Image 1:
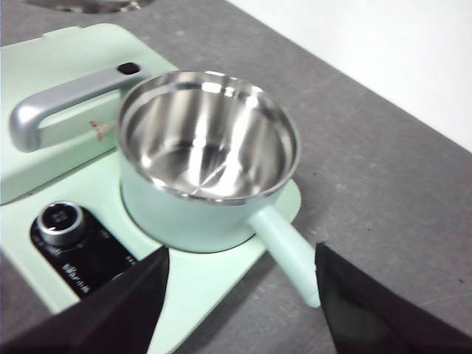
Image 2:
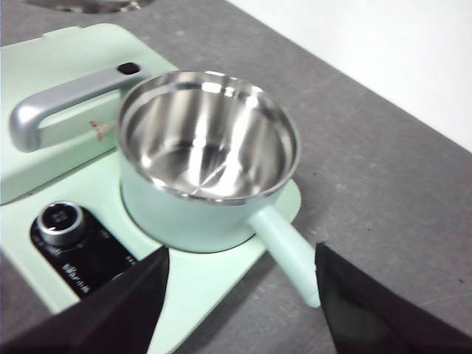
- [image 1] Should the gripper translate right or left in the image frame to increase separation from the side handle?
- right
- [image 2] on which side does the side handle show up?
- left
